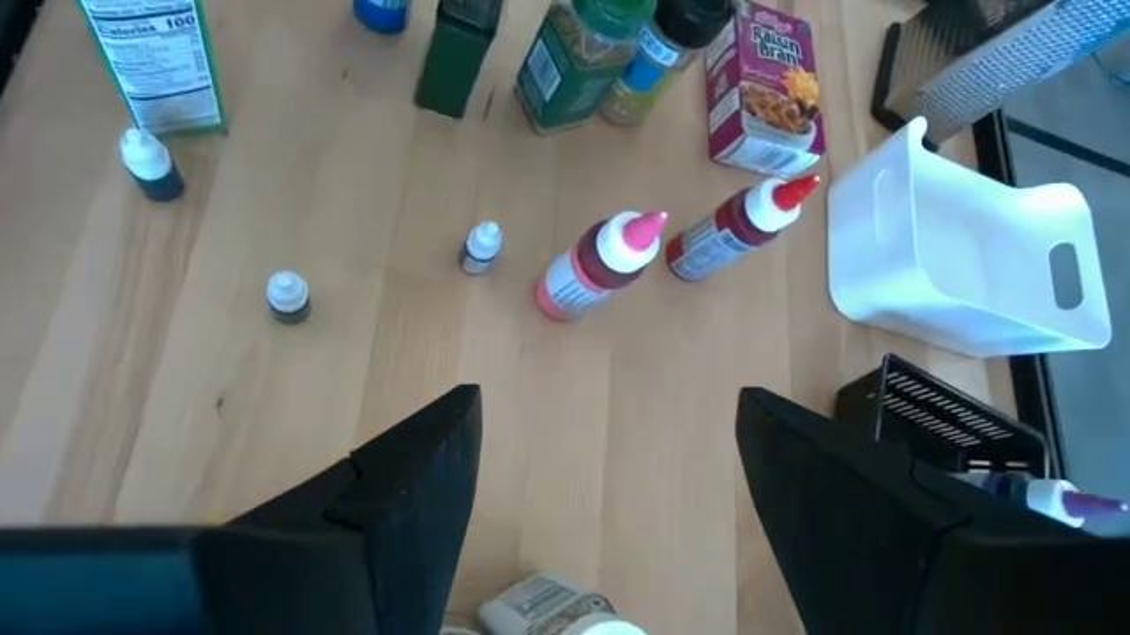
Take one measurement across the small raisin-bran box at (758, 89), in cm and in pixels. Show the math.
Actual size ≈ 8.4 cm
Edge pixels: (706, 91), (818, 87)
Apparent size = √((818 − 706)² + (91 − 87)²) = 112 px
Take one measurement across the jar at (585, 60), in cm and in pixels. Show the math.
Actual size ≈ 5.4 cm
Edge pixels: (535, 37), (618, 76)
Apparent size = √((618 − 535)² + (76 − 37)²) = 92 px
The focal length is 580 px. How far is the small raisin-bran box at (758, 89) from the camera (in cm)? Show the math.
Distance = focal length × actual size ÷ apparent size = 580 × 8.4 ÷ 112 = 43.5 cm
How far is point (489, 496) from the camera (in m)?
0.31
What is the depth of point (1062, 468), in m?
0.46
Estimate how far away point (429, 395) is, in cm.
31.4
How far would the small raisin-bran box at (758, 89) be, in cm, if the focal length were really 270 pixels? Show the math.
Distance = focal length × actual size ÷ apparent size = 270 × 8.4 ÷ 112 = 20.2 cm
